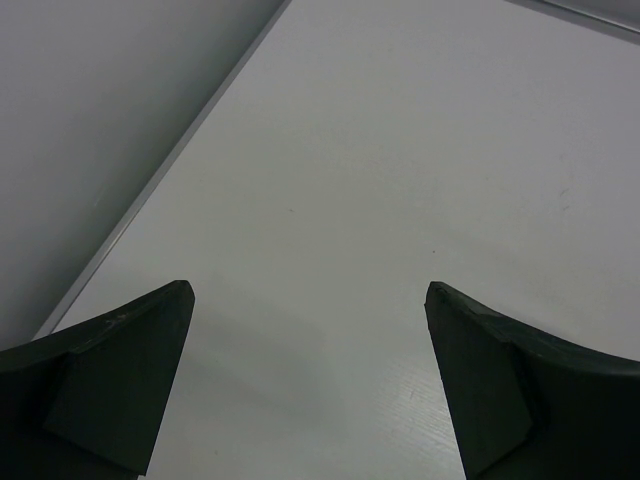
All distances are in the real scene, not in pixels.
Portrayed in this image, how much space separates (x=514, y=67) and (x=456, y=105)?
8.5 centimetres

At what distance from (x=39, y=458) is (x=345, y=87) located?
398 mm

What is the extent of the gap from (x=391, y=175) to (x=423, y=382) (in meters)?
0.18

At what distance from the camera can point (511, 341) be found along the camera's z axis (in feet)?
0.28

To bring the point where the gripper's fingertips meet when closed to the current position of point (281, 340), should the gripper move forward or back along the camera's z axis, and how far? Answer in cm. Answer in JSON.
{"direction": "forward", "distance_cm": 16.8}

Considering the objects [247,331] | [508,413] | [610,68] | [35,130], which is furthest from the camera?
[610,68]

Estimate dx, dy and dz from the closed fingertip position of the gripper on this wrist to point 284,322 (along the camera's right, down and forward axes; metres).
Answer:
(-0.026, 0.047, 0.173)

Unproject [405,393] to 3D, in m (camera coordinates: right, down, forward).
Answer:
(0.064, 0.116, 0.303)

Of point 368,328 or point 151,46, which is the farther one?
point 151,46

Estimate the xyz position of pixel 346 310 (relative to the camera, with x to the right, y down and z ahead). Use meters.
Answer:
(0.020, 0.054, 0.325)

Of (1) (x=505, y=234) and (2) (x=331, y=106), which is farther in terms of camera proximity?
(2) (x=331, y=106)

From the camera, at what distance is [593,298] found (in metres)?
0.33

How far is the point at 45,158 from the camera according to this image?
1.193ft

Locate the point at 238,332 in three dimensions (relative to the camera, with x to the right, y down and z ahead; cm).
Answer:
(-6.9, 7.2, 32.0)

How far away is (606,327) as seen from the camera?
0.32m

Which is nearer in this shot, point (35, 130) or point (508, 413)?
point (508, 413)

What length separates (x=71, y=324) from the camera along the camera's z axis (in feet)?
1.06

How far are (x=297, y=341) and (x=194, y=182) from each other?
17.8cm

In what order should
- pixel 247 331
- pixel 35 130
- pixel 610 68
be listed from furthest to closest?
pixel 610 68 → pixel 35 130 → pixel 247 331

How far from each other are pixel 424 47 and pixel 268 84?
176 millimetres

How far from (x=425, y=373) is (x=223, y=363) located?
0.16 metres

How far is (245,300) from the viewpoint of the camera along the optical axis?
1.080 ft

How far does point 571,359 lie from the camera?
0.07m

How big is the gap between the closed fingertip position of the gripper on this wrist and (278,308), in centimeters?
18.3

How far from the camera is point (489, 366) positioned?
0.305ft

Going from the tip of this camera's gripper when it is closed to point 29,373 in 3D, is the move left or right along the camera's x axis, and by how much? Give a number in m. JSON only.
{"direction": "left", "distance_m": 0.046}

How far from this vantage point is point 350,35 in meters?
0.43
